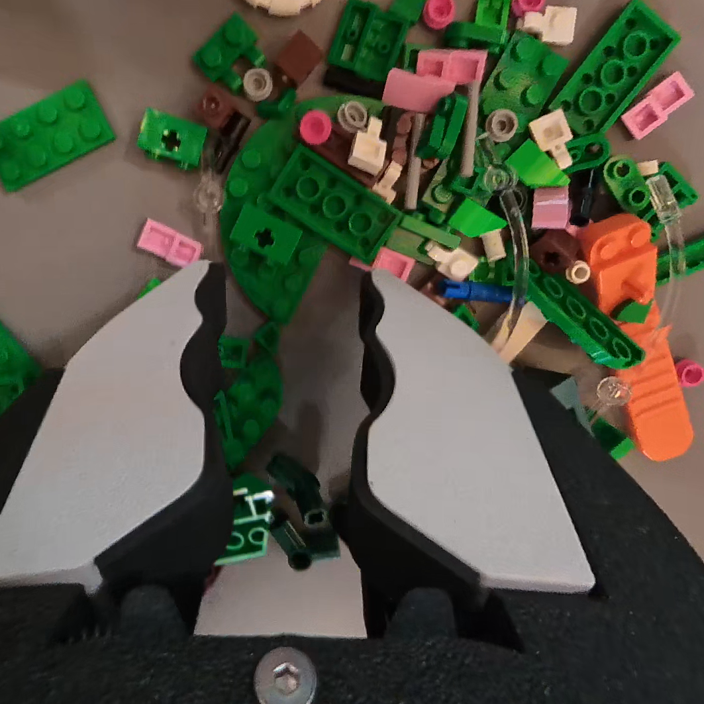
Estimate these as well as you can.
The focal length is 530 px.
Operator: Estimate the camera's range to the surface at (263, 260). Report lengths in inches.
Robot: 5.5 inches
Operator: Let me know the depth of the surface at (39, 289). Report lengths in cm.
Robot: 13.9 centimeters
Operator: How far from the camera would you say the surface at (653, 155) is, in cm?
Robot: 15.0 centimeters
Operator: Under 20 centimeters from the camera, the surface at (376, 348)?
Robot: yes
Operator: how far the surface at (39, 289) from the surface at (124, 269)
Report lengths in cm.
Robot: 2.5 centimeters
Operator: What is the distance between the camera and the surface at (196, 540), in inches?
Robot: 2.8 inches
